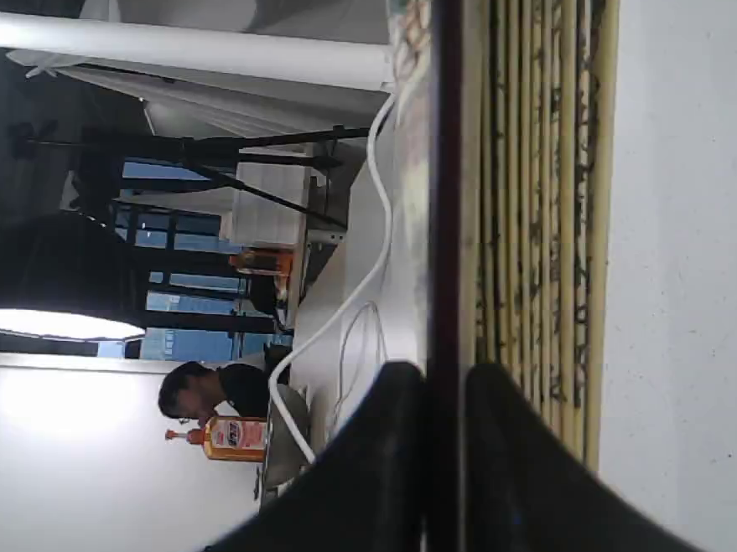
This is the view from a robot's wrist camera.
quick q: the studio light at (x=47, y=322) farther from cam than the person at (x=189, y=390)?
yes
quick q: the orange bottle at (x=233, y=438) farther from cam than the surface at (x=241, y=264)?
no
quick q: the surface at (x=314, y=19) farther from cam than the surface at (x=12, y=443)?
no
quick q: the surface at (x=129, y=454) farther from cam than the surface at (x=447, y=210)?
yes
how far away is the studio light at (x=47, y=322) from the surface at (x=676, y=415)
about 3.74 meters
